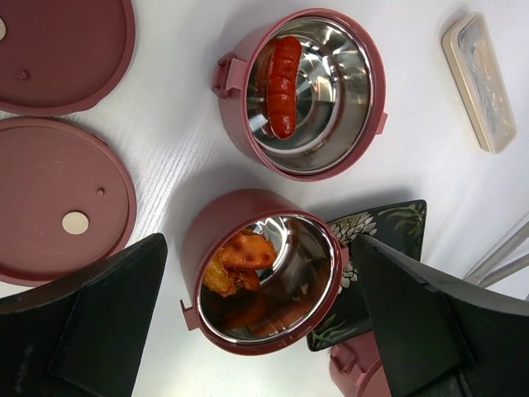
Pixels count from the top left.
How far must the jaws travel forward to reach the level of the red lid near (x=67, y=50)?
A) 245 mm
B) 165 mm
B
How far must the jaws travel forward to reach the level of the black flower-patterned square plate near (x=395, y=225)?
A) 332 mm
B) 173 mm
B
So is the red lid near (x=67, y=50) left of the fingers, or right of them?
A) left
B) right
A
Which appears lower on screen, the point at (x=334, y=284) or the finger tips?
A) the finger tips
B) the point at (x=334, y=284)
B
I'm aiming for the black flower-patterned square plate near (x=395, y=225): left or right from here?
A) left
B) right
B
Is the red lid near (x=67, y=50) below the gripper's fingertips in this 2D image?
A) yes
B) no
B
